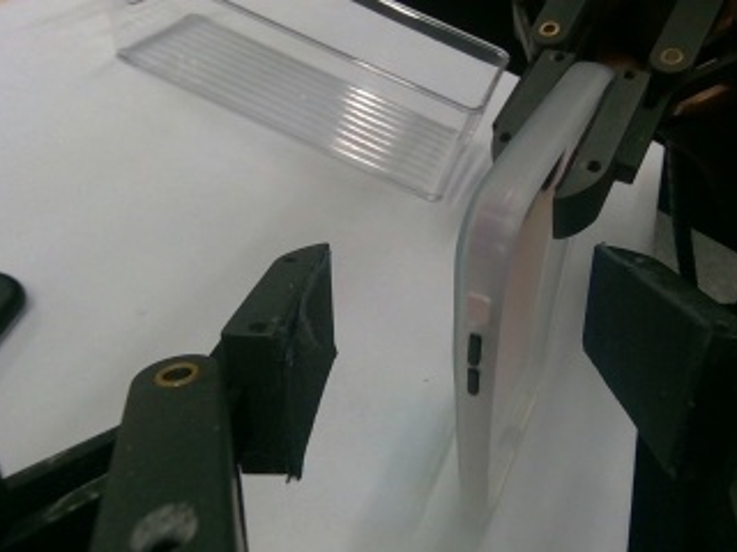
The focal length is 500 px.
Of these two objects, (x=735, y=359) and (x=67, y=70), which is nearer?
(x=735, y=359)

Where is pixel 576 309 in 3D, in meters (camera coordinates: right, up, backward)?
(0.132, -0.021, -0.306)

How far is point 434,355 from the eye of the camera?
0.861ft

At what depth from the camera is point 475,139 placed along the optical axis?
1.307ft

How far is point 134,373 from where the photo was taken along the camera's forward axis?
0.225m

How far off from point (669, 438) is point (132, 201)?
284mm

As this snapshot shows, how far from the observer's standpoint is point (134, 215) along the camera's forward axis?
279mm

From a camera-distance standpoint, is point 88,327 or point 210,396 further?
point 88,327

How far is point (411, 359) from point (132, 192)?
18.0 centimetres

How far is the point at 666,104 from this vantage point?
0.392 ft

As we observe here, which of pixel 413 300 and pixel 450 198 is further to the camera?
pixel 450 198

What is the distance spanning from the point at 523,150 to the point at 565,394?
0.204m

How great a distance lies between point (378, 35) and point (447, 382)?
353 millimetres

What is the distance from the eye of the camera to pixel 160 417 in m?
0.064

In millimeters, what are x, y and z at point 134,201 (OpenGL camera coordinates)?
(-127, 41, -285)

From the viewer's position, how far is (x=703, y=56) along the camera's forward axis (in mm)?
121

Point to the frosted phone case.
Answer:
(514, 311)

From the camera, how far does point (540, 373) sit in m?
0.269
